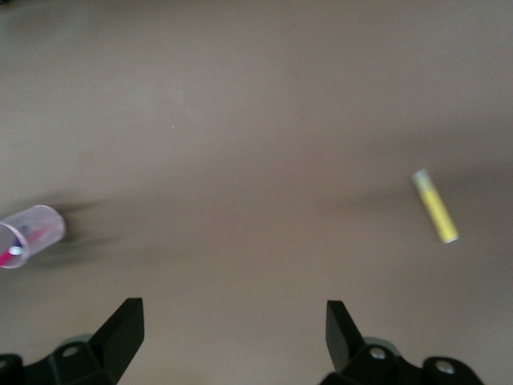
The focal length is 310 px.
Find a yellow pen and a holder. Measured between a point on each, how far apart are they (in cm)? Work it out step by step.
Yellow pen: at (435, 205), depth ≈ 50.7 cm
Holder: at (34, 231), depth ≈ 55.4 cm
Gap in the image plane ≈ 69.8 cm
Depth gap = 55.4 - 50.7 = 4.7 cm
Straight-line distance = sqrt(gap in the image plane^2 + depth gap^2) = sqrt(69.8^2 + 4.7^2) = 70.0 cm
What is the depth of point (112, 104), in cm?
54.1
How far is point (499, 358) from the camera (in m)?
0.56
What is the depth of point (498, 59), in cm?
44.0
